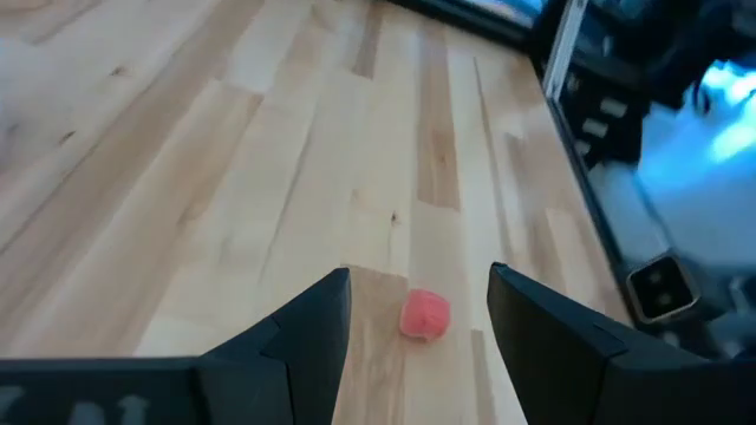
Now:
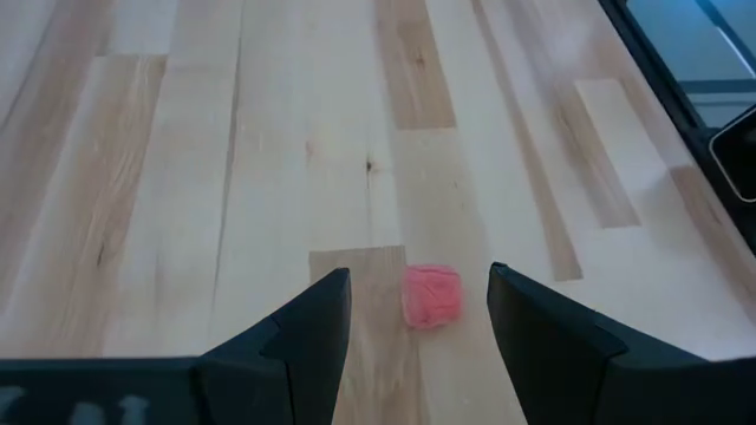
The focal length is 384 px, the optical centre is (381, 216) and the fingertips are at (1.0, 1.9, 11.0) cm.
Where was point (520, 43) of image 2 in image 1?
[514, 176]
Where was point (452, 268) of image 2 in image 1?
[443, 298]
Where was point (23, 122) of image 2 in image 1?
[148, 106]
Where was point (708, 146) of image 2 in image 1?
[627, 278]
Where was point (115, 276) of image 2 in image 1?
[192, 235]
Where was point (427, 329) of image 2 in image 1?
[413, 342]
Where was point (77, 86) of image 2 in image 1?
[193, 96]
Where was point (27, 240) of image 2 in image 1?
[131, 187]
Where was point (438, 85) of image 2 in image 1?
[452, 181]
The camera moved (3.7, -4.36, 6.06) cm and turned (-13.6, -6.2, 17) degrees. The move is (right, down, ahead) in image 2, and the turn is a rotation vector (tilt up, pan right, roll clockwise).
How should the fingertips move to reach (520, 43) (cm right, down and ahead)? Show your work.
Same point in image 1: (514, 176)
Lens distortion: small, but the shift is too small to rely on once the turn is undone
Depth ≈ 27.9 cm
Right of the camera ≈ 10.2 cm
Down from the camera ≈ -12.7 cm
Offset = (right, down, depth) - fingertips = (10.2, -12.7, 27.9) - (1.0, 1.9, 11.0) = (9.2, -14.6, 16.9) cm
Would the fingertips close on that exact spot? no
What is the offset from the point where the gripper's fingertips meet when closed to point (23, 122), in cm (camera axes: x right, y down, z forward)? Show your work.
Same point in image 1: (148, 106)
Lens distortion: small
With the camera's turn undone = (148, 106) rotated by (13.6, 6.2, -17) degrees = (151, 82)
Shift in x = 151 - 23 = 128 px
Pixels from centre = 151 - 381 = -230 px
Depth = (focal length * move right - pixels from centre * move ahead) / shift = (384 * 3.7 - (-230) * 6.06) / 128 = (1420.8 - (-1393.8)) / 128 = 2814.6 / 128 = 22.0 cm
Right of the camera ≈ -20.8 cm
Down from the camera ≈ -5.5 cm
Offset = (right, down, depth) - fingertips = (-20.8, -5.5, 22.0) - (1.0, 1.9, 11.0) = (-21.8, -7.4, 11.0) cm
Would the fingertips close on that exact spot? no
